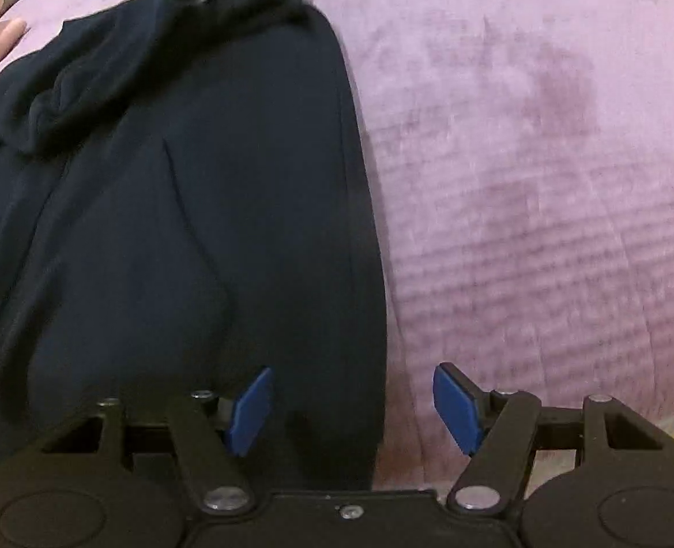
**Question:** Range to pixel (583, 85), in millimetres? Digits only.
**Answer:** 257

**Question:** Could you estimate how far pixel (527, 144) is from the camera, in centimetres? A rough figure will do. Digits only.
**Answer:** 24

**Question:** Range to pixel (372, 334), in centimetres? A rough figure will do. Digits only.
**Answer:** 19

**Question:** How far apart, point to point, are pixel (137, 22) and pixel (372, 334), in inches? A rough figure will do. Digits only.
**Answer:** 17

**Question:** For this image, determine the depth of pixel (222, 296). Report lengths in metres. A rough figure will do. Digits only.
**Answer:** 0.21

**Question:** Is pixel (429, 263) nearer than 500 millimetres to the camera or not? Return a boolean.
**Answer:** True

